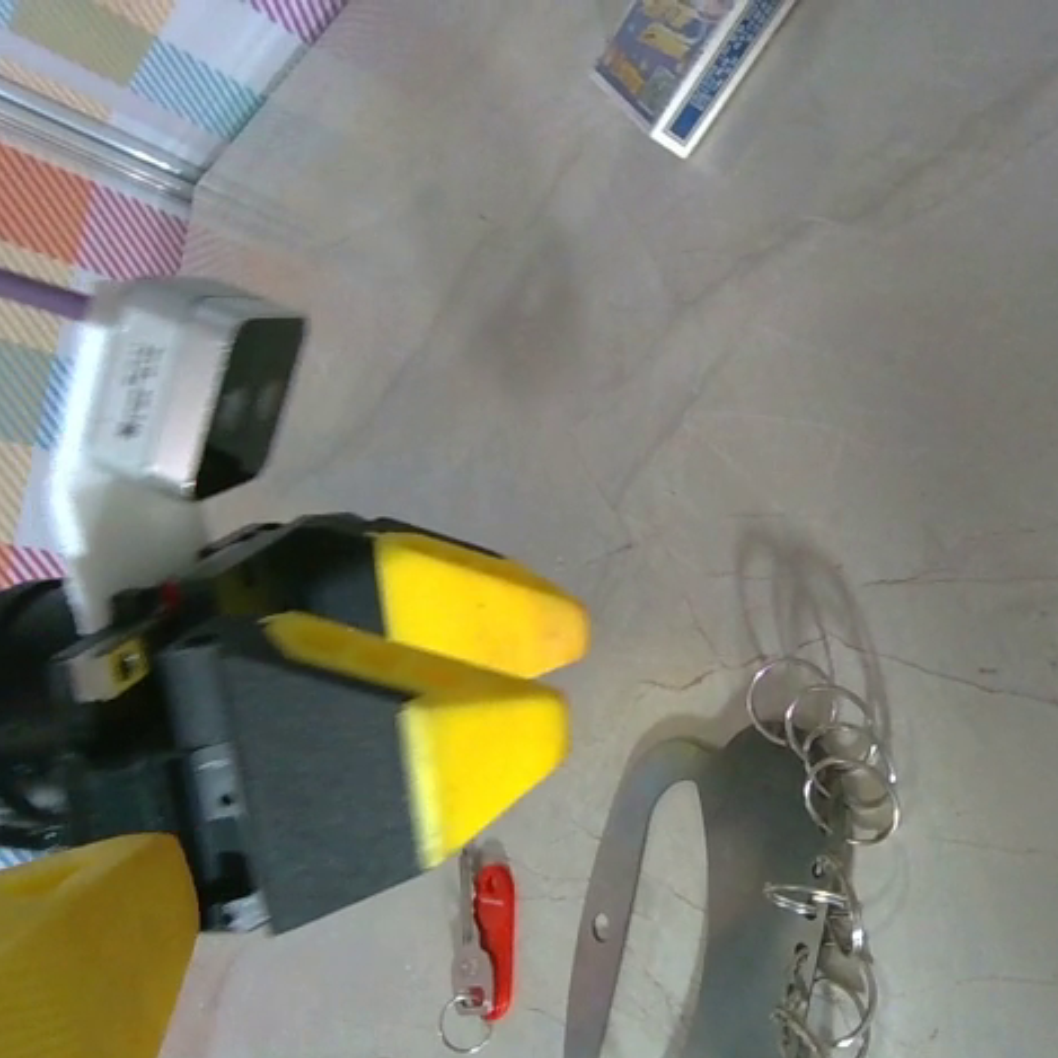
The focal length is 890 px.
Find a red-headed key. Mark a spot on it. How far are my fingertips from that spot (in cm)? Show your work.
Where the fingertips would meet: at (630, 878), depth: about 9.3 cm
Red-headed key: at (495, 878), depth: about 30.3 cm
Forward = object depth - fingertip depth = 30.3 - 9.3 = 21.0 cm
Right of the fingertips: about -4.3 cm
Down from the fingertips: about 7.9 cm
Total distance = sqrt(forward^2 + right^2 + down^2) = sqrt(21.0^2 + (-4.3)^2 + 7.9^2) = 22.8 cm
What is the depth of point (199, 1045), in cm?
45.6
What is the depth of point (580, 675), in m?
0.29
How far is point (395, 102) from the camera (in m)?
0.51
